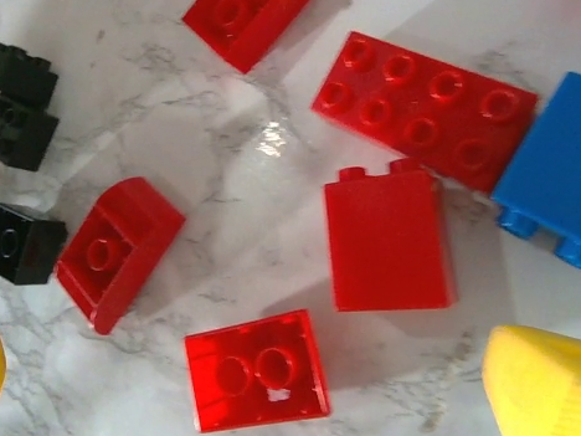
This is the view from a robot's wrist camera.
Query: Would a person facing the camera see the small red brick seen at 256,369 to the left of the blue brick seen at 576,169?
Result: No
Query: Reading this photo right to left, which comes first, the blue brick seen at 576,169 or the small red brick seen at 256,369?
Result: The blue brick
Query: Treated as a south-up map, would the small red brick seen at 256,369 lie to the north of the blue brick seen at 576,169?
Result: Yes
Query: Which of the small red brick seen at 256,369 or the blue brick seen at 576,169 survives longer if the picture is cropped downward from its top?
Result: The small red brick
